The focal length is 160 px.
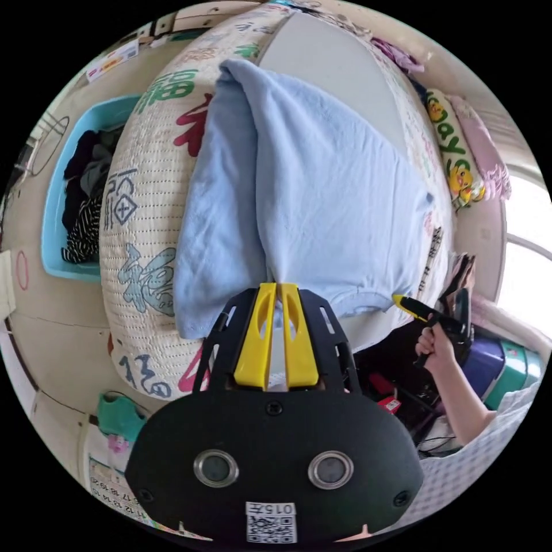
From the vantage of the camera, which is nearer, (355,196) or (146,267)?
(146,267)

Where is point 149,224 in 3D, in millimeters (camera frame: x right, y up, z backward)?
(-130, 57, -125)

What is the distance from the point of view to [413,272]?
14.66 inches

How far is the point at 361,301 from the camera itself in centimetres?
26.3

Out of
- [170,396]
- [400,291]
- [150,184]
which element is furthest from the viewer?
[400,291]

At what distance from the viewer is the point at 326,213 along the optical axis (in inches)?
7.63

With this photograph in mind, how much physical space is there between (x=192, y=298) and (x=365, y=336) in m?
0.338

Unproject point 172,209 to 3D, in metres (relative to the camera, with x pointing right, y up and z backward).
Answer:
(-0.107, 0.072, -0.132)

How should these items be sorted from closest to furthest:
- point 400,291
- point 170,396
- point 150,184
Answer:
point 150,184
point 170,396
point 400,291

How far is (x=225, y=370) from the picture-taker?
2.45 inches

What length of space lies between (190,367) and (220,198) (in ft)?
0.643

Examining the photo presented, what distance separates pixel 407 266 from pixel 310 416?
0.437 m

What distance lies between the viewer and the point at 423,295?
46.7cm

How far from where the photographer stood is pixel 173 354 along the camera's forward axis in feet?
0.513

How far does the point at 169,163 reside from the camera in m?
0.119

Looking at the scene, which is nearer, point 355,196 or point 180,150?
point 180,150

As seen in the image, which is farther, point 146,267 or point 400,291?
point 400,291

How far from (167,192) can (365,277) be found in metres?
0.301

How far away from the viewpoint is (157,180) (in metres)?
0.118

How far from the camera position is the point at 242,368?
2.52 inches

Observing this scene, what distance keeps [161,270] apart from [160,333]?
72 millimetres

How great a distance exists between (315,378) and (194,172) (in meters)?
0.185

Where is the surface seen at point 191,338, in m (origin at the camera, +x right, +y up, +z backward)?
(-0.098, -0.065, -0.158)
